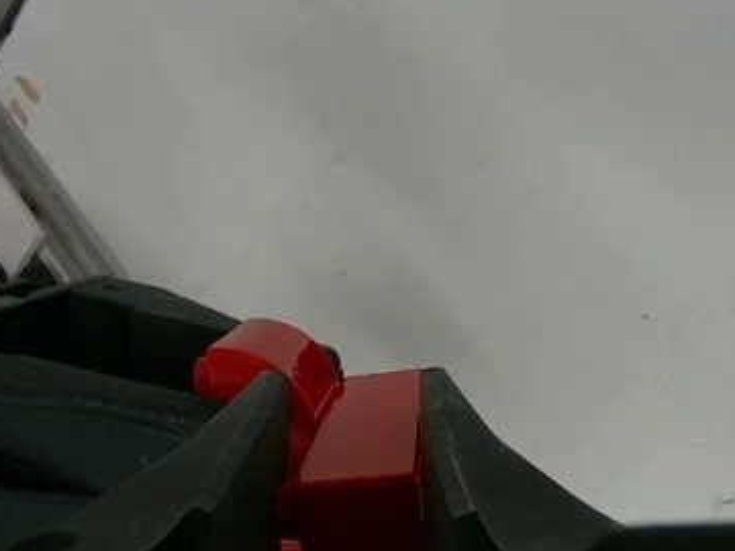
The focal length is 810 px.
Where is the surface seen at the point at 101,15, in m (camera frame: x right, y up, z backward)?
(-0.179, 0.175, -0.545)

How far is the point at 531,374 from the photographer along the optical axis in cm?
39.3

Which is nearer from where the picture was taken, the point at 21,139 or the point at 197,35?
the point at 197,35

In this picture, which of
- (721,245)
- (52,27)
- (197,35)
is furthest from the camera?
(52,27)

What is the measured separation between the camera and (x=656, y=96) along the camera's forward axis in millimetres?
364

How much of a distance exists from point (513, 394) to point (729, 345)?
104 mm

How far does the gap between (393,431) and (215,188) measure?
0.380 meters

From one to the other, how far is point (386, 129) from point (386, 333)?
0.359ft

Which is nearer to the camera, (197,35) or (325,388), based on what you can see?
(325,388)

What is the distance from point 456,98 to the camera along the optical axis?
0.414 metres

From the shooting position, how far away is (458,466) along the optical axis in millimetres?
96

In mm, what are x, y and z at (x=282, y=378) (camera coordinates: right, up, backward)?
(-14, -18, -139)

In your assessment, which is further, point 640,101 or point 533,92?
point 533,92

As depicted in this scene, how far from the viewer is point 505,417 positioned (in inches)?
15.74

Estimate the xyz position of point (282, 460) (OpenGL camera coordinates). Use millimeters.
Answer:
(-13, -29, -127)

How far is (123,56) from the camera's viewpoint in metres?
0.534

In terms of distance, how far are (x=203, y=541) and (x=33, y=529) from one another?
0.106 metres

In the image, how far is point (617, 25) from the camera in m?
0.373

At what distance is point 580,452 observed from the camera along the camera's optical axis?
0.381m

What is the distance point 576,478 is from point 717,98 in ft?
0.608

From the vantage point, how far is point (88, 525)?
0.080 meters

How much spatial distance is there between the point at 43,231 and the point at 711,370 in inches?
17.37

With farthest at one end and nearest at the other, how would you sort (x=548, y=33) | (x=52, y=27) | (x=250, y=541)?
1. (x=52, y=27)
2. (x=548, y=33)
3. (x=250, y=541)
